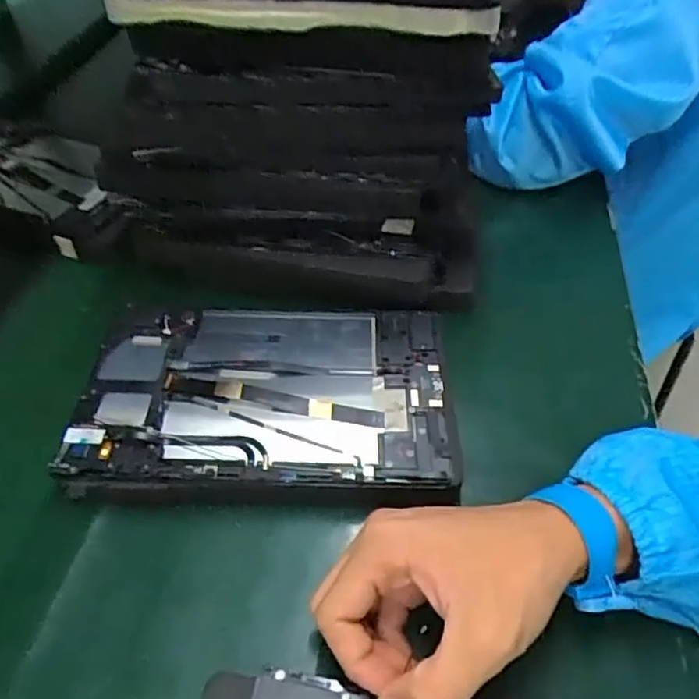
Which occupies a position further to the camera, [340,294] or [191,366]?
[340,294]

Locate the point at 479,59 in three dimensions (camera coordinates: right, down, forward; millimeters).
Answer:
(87, -194, 412)

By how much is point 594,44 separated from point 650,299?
37.5 cm

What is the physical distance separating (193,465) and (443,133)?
28.2cm

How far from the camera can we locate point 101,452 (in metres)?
0.376

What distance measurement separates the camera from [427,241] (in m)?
0.482

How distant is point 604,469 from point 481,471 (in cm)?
8.4

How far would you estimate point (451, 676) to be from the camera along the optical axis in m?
0.260

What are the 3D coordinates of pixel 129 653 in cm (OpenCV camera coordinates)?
(-11.6, 16.0, 32.4)

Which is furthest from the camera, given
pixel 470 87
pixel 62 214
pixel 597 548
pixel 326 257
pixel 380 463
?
pixel 62 214

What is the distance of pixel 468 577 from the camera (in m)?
0.285

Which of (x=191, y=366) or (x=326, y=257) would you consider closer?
(x=191, y=366)

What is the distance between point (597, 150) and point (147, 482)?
51.5cm

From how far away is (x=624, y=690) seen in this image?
1.022 feet

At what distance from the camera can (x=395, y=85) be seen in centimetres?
41.5

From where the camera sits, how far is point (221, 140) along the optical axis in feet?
1.426

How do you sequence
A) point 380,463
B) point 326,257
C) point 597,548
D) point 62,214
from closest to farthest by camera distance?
point 597,548, point 380,463, point 326,257, point 62,214

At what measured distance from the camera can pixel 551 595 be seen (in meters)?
0.284

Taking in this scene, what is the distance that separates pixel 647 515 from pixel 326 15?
1.098 feet

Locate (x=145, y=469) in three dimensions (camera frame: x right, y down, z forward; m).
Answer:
(-0.122, 0.072, 0.370)

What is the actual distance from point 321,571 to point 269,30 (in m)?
0.330

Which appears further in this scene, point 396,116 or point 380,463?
point 396,116

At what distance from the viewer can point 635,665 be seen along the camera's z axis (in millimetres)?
324
